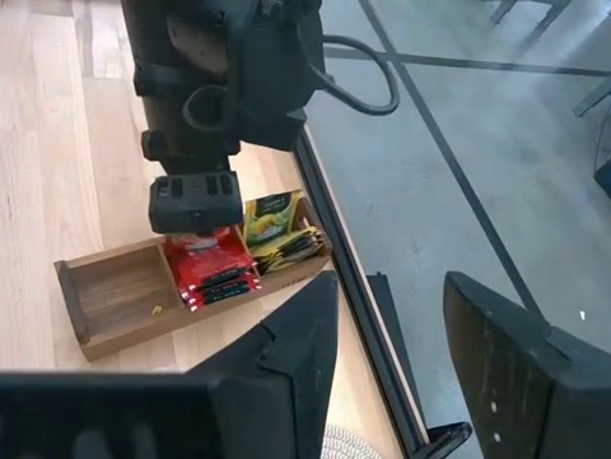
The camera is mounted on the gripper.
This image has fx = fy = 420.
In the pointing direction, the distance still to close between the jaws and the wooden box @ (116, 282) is 0.254 m.
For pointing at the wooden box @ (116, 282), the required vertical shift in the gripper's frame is down.
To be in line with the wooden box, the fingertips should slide 0.232 m to the left.
